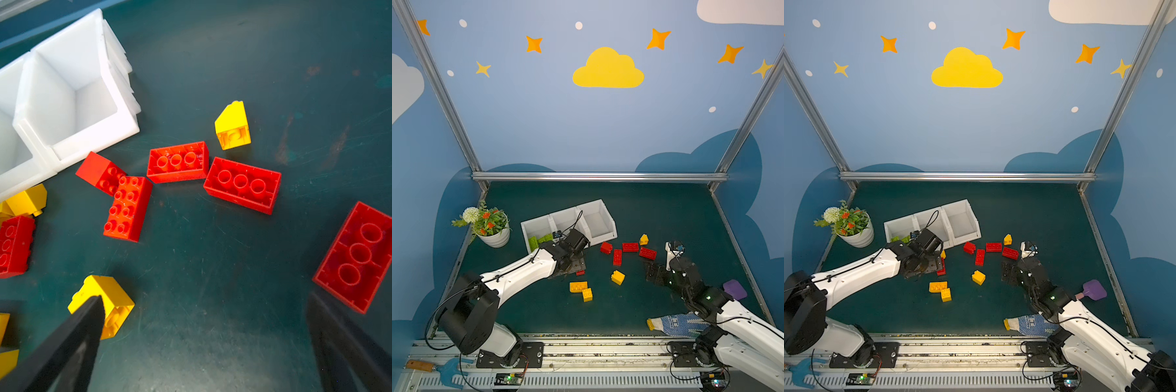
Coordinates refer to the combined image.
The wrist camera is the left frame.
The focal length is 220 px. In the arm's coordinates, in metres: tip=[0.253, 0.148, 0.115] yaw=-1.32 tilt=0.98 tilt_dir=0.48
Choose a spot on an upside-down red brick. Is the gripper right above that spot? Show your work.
Upside-down red brick: at (360, 255)
Spot straight below the gripper: (233, 305)
Error right in the image: about 0.095 m
Error up in the image: about 0.028 m
Image right, in the arm's axes = (cos(yaw), sin(yaw)) = (cos(-1.32), sin(-1.32)) = (0.248, -0.969)
Image up, in the arm's axes = (-sin(yaw), cos(yaw)) = (0.969, 0.248)
Move = error right * image right + error up * image up = 0.095 * (0.248, -0.969) + 0.028 * (0.969, 0.248) = (0.051, -0.085) m
Target = tip + move = (0.253, 0.148) + (0.051, -0.085) = (0.304, 0.063) m
Distance to move = sqrt(0.051^2 + (-0.085)^2) = 0.099 m
Lined up (within 0.02 m)? 0.099 >= 0.02, so no
